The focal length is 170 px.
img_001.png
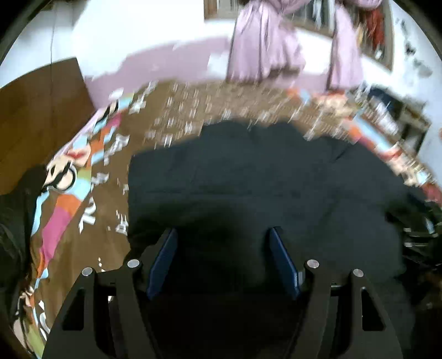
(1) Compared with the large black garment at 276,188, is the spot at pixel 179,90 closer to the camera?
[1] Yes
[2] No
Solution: [2] No
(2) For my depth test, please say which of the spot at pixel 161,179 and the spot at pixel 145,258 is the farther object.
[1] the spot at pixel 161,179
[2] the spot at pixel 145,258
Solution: [1] the spot at pixel 161,179
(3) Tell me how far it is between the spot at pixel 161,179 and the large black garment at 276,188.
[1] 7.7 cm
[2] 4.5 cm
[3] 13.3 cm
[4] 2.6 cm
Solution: [3] 13.3 cm
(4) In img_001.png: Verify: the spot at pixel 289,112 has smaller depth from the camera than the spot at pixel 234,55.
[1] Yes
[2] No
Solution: [1] Yes
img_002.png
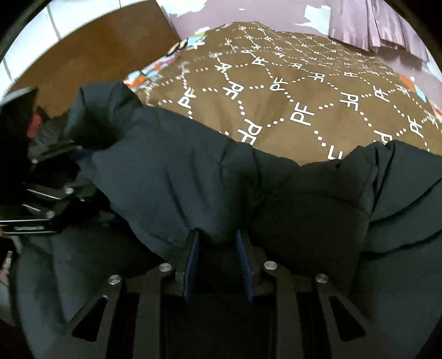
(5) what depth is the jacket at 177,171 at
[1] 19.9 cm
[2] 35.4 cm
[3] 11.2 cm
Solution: [3] 11.2 cm
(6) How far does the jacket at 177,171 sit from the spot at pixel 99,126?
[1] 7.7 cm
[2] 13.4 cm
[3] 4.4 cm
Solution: [2] 13.4 cm
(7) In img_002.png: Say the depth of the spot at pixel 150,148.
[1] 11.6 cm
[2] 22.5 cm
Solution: [1] 11.6 cm
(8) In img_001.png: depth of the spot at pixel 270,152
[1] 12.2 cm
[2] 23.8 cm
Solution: [2] 23.8 cm
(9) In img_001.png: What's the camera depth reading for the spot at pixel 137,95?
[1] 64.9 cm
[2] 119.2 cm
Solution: [1] 64.9 cm
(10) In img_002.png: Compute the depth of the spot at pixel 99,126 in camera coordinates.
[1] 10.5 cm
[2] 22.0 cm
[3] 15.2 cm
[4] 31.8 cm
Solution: [3] 15.2 cm
